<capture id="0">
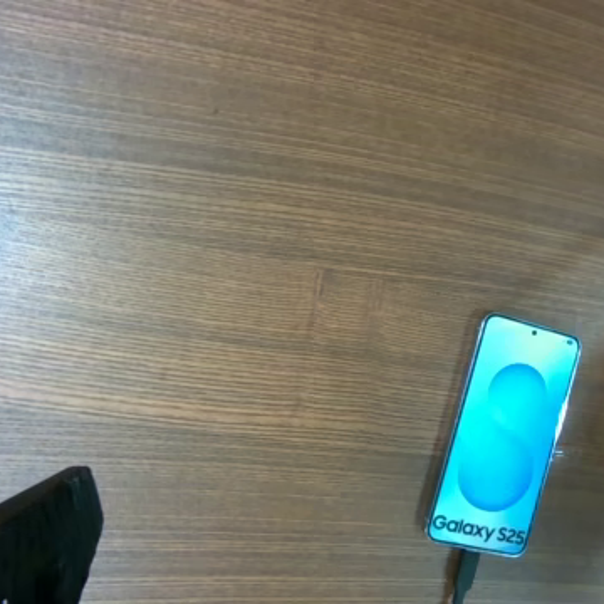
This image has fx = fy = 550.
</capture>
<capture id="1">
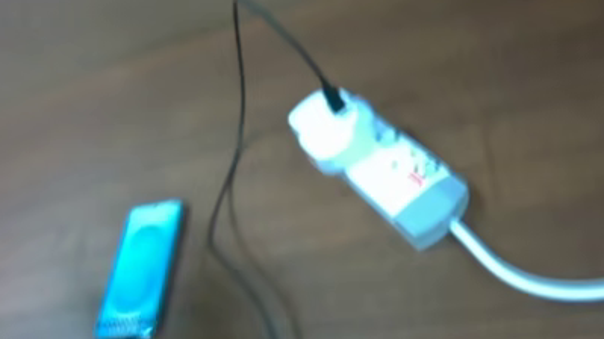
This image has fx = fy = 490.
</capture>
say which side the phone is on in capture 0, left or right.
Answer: Right.
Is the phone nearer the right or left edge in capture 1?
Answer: Left.
